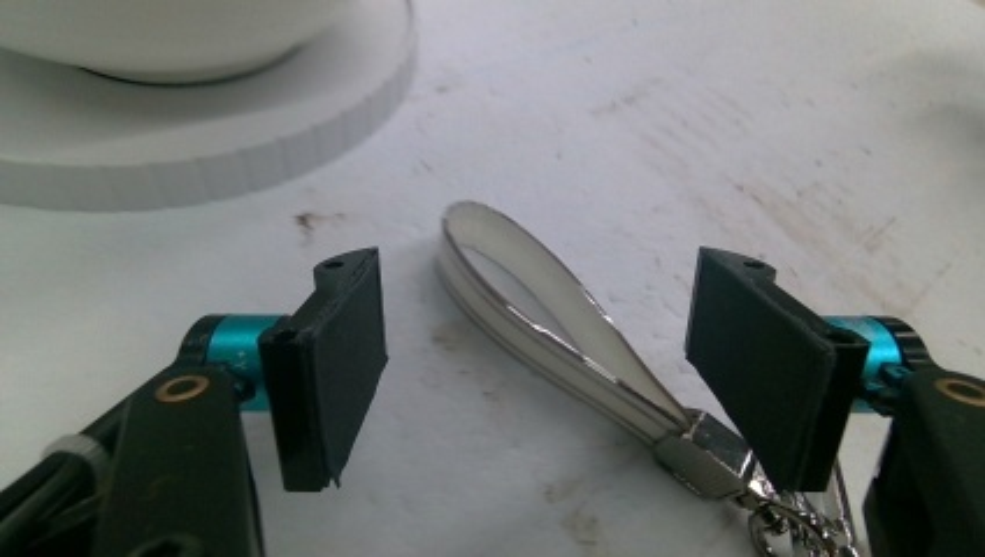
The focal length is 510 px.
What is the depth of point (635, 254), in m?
0.153
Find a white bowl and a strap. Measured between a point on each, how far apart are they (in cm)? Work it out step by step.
White bowl: pixel (152, 40), depth ≈ 10.8 cm
Strap: pixel (593, 365), depth ≈ 12.0 cm
Gap across the image ≈ 12.1 cm
Depth gap = 12.0 - 10.8 = 1.2 cm
Straight-line distance = √(gap across the image² + depth gap²) = √(12.1² + 1.2²) = 12.2 cm
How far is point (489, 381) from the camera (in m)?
0.121
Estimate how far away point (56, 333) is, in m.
0.108
